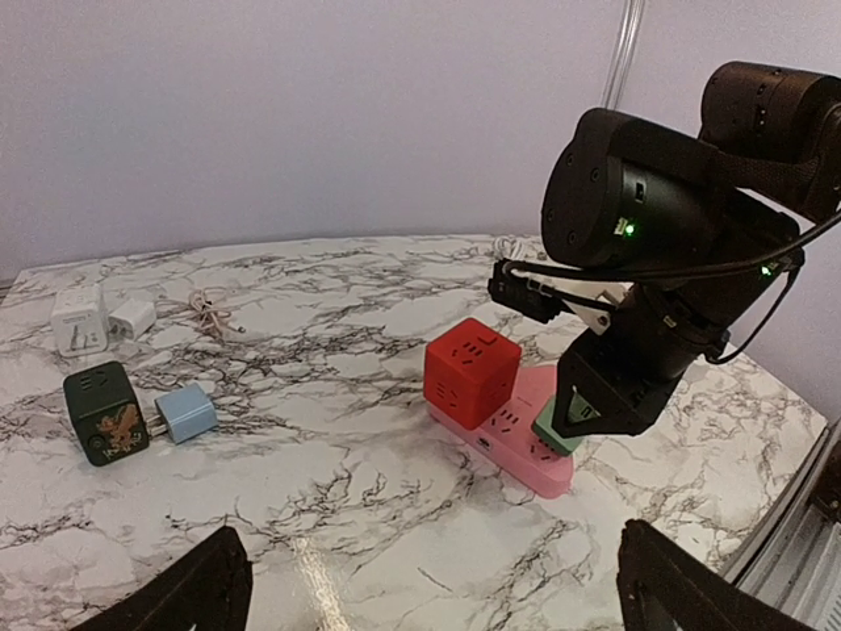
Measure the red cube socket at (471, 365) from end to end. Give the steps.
Actual size ≈ 7.7 cm
Edges: (444, 412), (492, 332)
Size in the image = sqrt((492 - 444)^2 + (412 - 332)^2) = 93 px
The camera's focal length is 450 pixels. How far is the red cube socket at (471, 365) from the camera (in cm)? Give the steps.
Distance from the camera = focal length * actual size / size in the image = 450 * 7.7 / 93 = 37.3 cm
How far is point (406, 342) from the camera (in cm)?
51.0
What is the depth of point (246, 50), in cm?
52.2
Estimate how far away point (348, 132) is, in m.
0.67
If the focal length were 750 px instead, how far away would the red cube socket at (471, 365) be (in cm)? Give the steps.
Distance from the camera = focal length * actual size / size in the image = 750 * 7.7 / 93 = 62.1 cm
